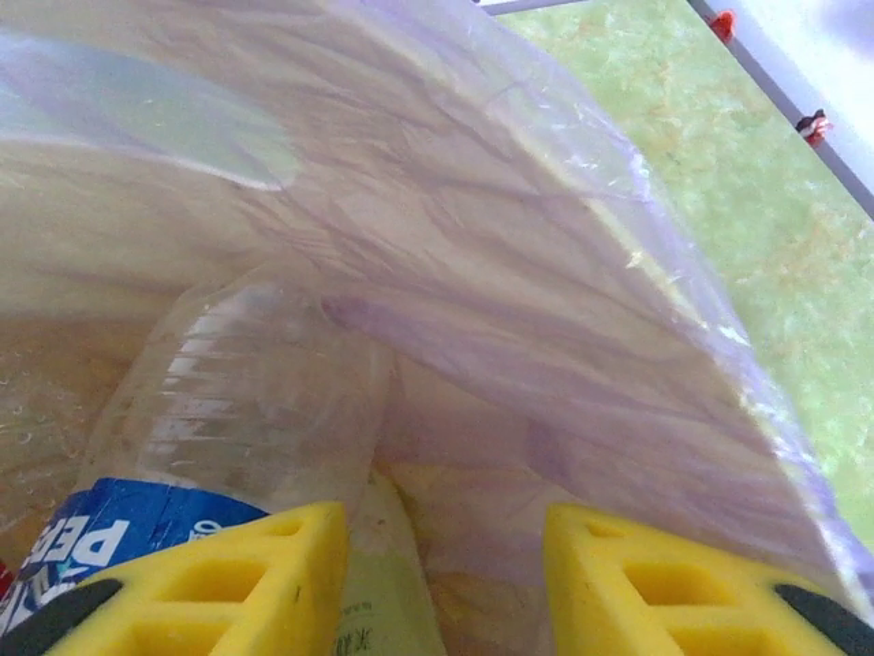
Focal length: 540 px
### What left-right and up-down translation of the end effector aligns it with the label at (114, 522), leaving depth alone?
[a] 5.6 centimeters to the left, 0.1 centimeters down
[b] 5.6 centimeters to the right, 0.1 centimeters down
a

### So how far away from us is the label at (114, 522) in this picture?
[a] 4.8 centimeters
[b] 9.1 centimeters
b

